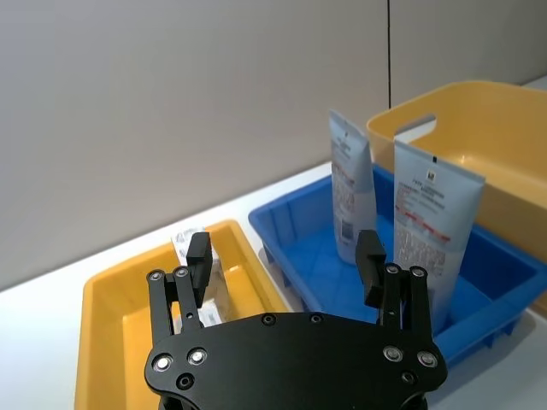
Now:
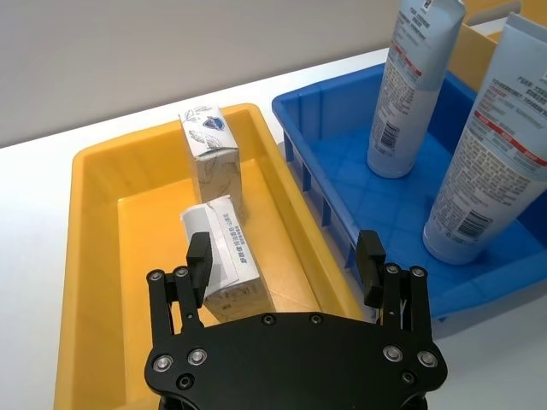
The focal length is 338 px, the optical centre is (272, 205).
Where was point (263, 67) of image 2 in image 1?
[242, 186]
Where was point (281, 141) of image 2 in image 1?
[261, 247]
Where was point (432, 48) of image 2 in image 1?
[355, 164]
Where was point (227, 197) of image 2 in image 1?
[213, 300]
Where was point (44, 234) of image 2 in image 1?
[53, 360]
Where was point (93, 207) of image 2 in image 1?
[100, 326]
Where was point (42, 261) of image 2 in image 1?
[50, 388]
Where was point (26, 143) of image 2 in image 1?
[39, 278]
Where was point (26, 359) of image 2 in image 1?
out of view
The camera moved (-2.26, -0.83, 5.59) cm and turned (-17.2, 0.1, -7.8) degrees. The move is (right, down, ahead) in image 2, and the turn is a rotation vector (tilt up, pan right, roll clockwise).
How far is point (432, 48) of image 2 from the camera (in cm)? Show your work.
Same point in image 1: (355, 164)
Lens distortion: small
Corrected for the turn = (355, 164) rotated by (17.2, -0.1, 7.8) degrees = (374, 67)
Disparity in x = 374 - 432 = -58 px
Pixels from centre = 374 - 272 = 102 px
Depth = (focal length * move right - pixels from centre * move ahead) / disparity = (338 * (-2.26) - 102 * 5.59) / (-58) = (-763.88 - 570.18) / (-58) = -1334.06 / (-58) = 23.0 cm
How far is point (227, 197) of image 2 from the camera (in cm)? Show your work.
Same point in image 1: (213, 300)
Lens distortion: small
Corrected for the turn = (213, 300) rotated by (17.2, -0.1, 7.8) degrees = (209, 188)
Disparity in x = 209 - 227 = -18 px
Pixels from centre = 209 - 272 = -63 px
Depth = (focal length * move right - pixels from centre * move ahead) / disparity = (338 * (-2.26) - (-63) * 5.59) / (-18) = (-763.88 - (-352.17)) / (-18) = -411.71 / (-18) = 22.9 cm
